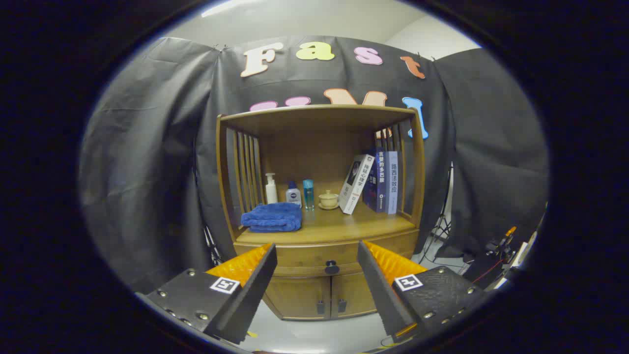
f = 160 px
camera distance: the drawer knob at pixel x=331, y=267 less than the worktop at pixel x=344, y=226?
Yes

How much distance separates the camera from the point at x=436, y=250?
~42.4 inches

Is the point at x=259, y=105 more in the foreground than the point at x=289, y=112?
No

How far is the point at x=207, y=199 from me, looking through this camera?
~26.9 inches

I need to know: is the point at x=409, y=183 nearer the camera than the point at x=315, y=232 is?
No

